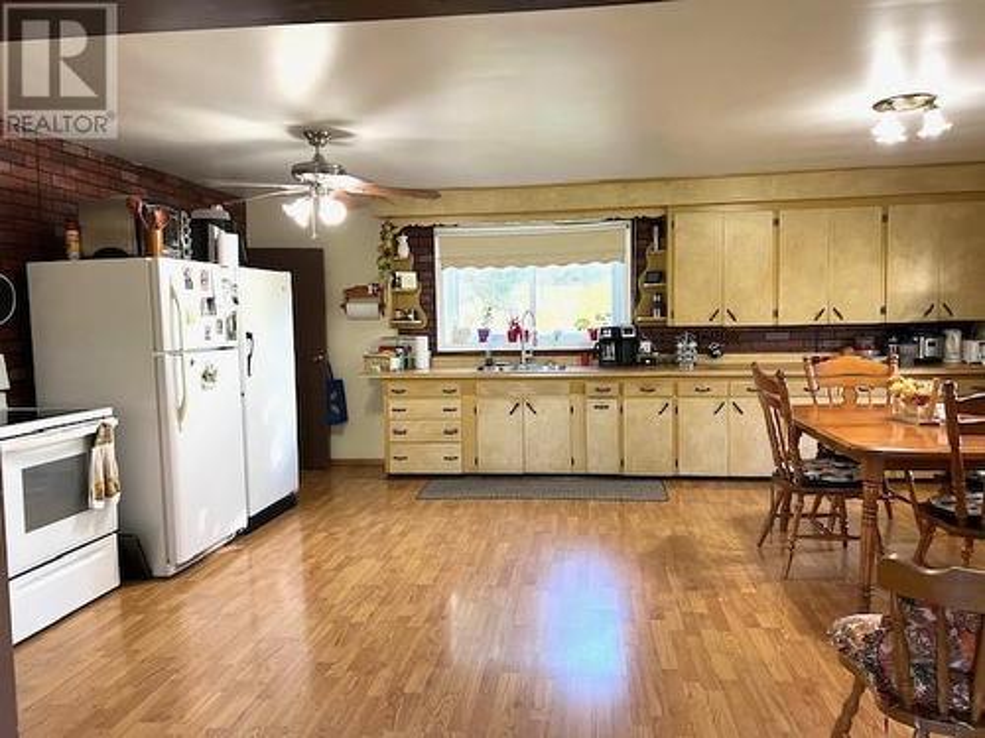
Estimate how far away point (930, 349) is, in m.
5.387
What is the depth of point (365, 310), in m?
6.055
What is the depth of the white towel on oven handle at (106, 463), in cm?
331.8
